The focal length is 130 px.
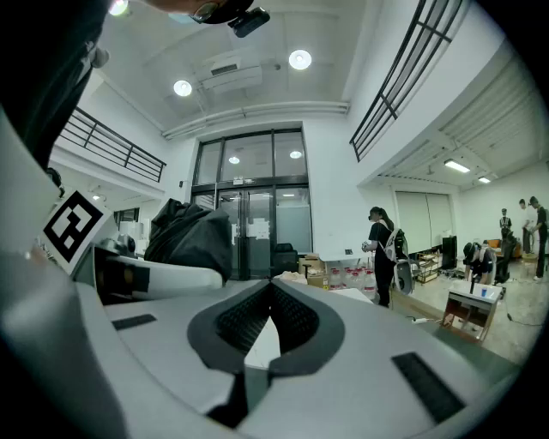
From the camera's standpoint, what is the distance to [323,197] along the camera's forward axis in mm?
2929

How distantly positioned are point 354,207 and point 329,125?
248.7 cm

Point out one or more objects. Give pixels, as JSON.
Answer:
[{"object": "umbrella", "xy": [190, 236]}]

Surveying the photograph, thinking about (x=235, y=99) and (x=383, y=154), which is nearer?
(x=383, y=154)

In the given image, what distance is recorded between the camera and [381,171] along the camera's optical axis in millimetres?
2042

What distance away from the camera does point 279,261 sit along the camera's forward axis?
227.5 centimetres

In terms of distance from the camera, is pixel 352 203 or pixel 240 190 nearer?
pixel 352 203

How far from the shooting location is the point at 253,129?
3.535m

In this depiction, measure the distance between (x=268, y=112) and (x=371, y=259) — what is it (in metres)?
4.557

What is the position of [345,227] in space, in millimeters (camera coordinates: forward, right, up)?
(2757, 1644, -231)

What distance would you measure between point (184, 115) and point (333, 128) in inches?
194.90

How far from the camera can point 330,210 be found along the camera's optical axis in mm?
2863

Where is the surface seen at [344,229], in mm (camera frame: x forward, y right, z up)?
(2756, 1622, -270)

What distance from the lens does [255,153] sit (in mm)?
3568

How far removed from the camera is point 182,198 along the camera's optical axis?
325.9 cm

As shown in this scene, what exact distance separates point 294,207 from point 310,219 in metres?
0.502

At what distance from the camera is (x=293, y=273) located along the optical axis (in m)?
2.100
